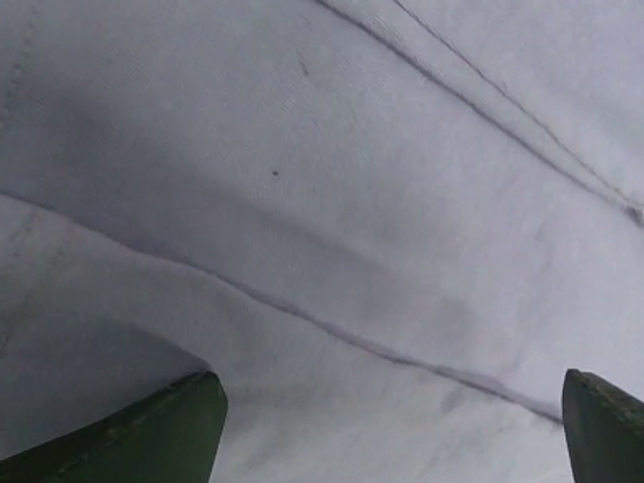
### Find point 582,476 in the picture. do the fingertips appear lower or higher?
higher

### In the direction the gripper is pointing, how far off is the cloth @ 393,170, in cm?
4.3

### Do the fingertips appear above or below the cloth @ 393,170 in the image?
below

